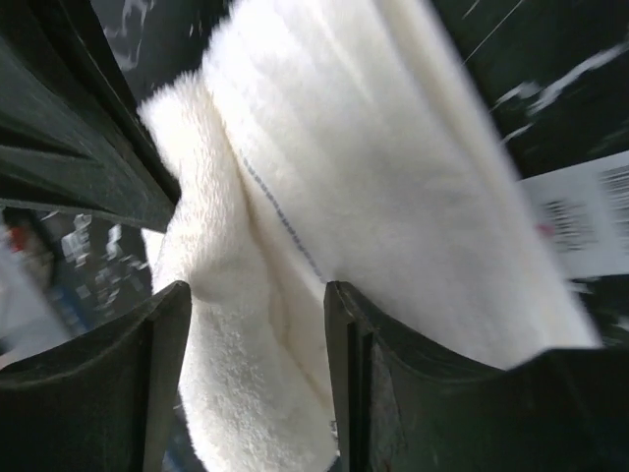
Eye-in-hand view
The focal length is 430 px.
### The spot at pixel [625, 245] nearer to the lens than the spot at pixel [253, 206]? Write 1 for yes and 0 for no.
1

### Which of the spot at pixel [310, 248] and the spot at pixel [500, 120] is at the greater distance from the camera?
The spot at pixel [310, 248].

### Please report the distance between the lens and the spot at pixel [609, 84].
0.10 meters.

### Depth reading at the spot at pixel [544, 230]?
0.12 meters.

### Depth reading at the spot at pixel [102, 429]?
0.07 meters.

